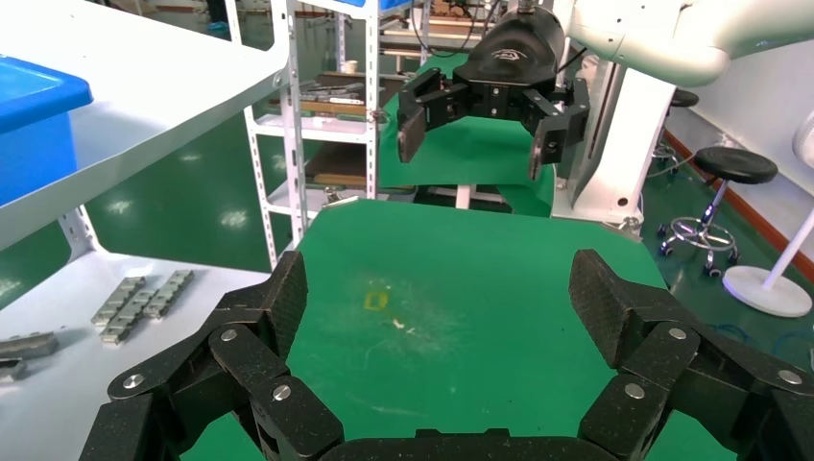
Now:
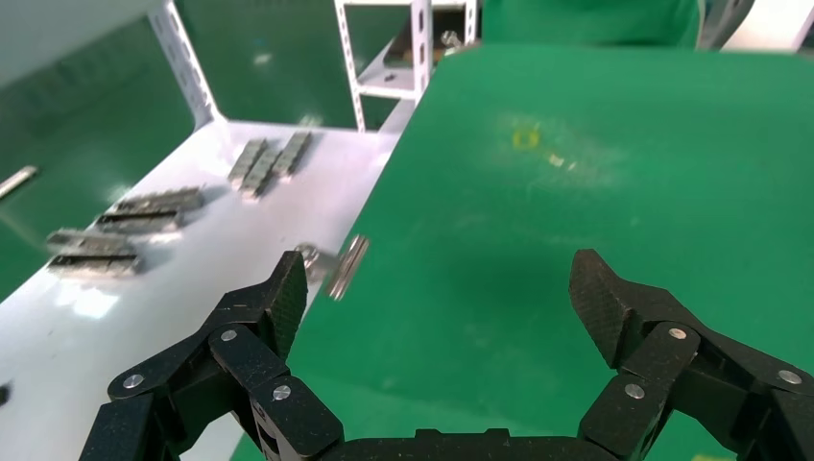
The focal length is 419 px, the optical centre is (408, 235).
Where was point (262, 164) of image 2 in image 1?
[133, 305]
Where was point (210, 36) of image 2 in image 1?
hidden
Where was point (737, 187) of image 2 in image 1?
[542, 353]
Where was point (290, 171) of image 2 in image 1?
[162, 313]
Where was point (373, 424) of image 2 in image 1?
out of view
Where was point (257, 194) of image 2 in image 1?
[121, 339]
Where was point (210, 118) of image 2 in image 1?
[90, 249]
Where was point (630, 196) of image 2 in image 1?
[453, 363]
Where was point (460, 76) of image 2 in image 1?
[333, 232]
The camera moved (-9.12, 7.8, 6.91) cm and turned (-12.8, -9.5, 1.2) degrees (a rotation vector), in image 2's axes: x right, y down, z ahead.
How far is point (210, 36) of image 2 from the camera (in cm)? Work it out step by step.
In image 1: hidden, so can't triangulate
Estimated depth ≈ 274.1 cm
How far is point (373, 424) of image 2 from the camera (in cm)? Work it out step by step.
In image 1: out of view, so can't triangulate
Estimated depth ≈ 28.6 cm
